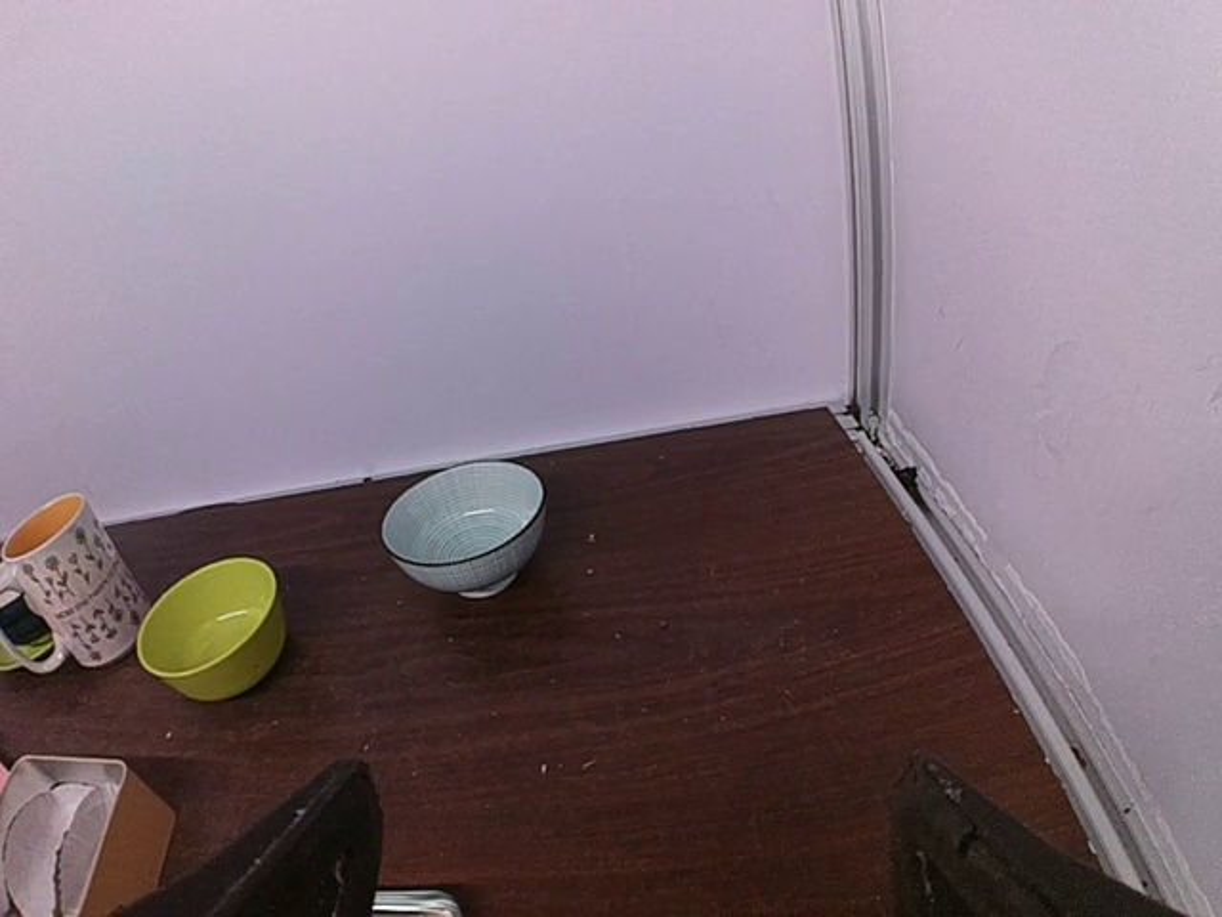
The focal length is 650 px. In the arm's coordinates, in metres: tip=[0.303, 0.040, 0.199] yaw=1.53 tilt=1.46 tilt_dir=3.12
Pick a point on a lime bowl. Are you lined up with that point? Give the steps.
Lime bowl: at (210, 639)
Going straight down, the gripper lands: below the picture
Gap right in the picture: about -0.333 m
Gap up in the picture: about 0.222 m
Picture right, in the arm's axes = (cos(yaw), sin(yaw)) = (cos(1.53), sin(1.53)) = (0.041, 0.999)
Picture up, in the arm's axes = (-sin(yaw), cos(yaw)) = (-0.999, 0.041)
Move = gap right * picture right + gap up * picture up = -0.333 * (0.041, 0.999) + 0.222 * (-0.999, 0.041) = (-0.235, -0.324) m
Goal = tip + move = (0.303, 0.040) + (-0.235, -0.324) = (0.068, -0.284) m
Length of the move = sqrt((-0.235)^2 + (-0.324)^2) = 0.400 m
Lined up (within 0.02 m)? 0.400 >= 0.02, so no
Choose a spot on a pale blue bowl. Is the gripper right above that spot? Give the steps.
Pale blue bowl: at (461, 530)
Going straight down, the gripper lands: below the picture
Gap right in the picture: about -0.143 m
Gap up in the picture: about 0.308 m
Picture right, in the arm's axes = (cos(yaw), sin(yaw)) = (cos(1.53), sin(1.53)) = (0.041, 0.999)
Picture up, in the arm's axes = (-sin(yaw), cos(yaw)) = (-0.999, 0.041)
Move = gap right * picture right + gap up * picture up = -0.143 * (0.041, 0.999) + 0.308 * (-0.999, 0.041) = (-0.314, -0.130) m
Goal = tip + move = (0.303, 0.040) + (-0.314, -0.130) = (-0.011, -0.090) m
Length of the move = sqrt((-0.314)^2 + (-0.130)^2) = 0.340 m
Lined up (within 0.02 m)? 0.340 >= 0.02, so no
